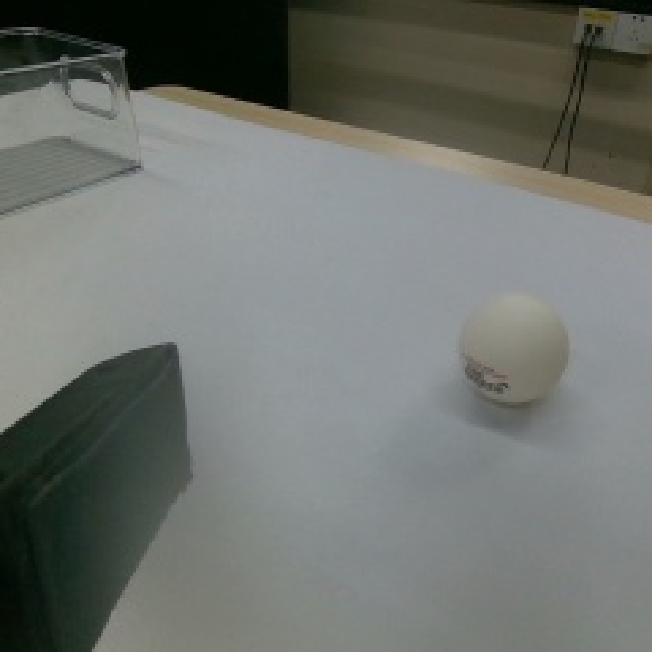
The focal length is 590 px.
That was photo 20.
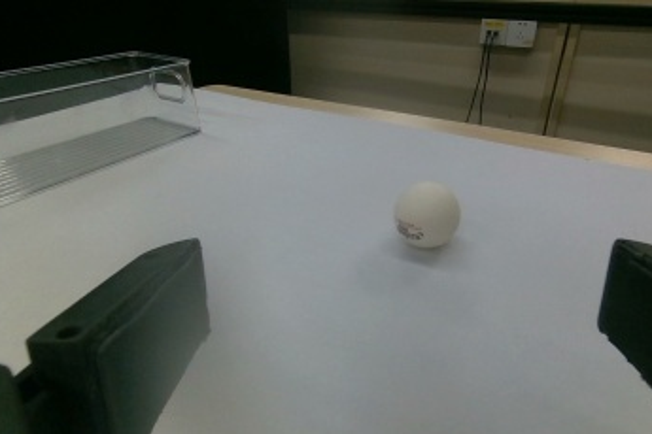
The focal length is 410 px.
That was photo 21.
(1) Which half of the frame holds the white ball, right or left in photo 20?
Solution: Right
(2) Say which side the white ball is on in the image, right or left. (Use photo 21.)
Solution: Right
